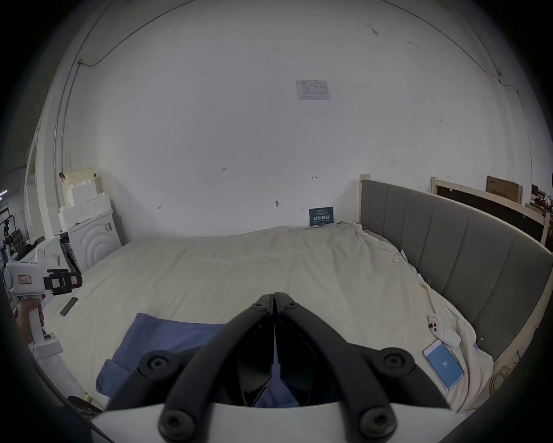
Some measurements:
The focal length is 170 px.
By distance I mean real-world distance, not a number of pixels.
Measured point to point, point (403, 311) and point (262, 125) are 121 centimetres apart.
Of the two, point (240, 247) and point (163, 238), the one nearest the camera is point (240, 247).
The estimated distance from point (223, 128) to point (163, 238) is 100 centimetres.
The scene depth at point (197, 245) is 102 centimetres.
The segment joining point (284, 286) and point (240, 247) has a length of 44 centimetres.
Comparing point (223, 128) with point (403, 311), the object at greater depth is point (223, 128).
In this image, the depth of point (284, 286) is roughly 57 centimetres.
